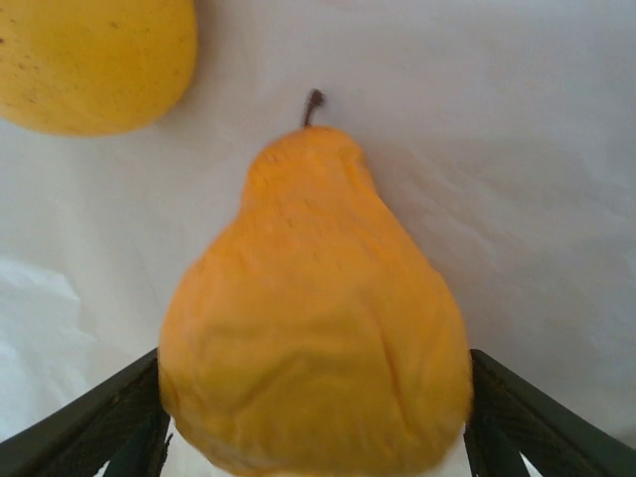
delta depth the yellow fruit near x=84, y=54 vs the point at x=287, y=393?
About 4.0 cm
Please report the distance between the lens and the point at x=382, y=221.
About 8.6 cm
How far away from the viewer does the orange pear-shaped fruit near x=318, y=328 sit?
About 7.1 cm
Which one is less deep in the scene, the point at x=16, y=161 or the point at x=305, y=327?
The point at x=305, y=327
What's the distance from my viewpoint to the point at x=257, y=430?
About 7.0 cm
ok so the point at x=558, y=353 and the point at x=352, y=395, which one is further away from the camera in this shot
The point at x=558, y=353
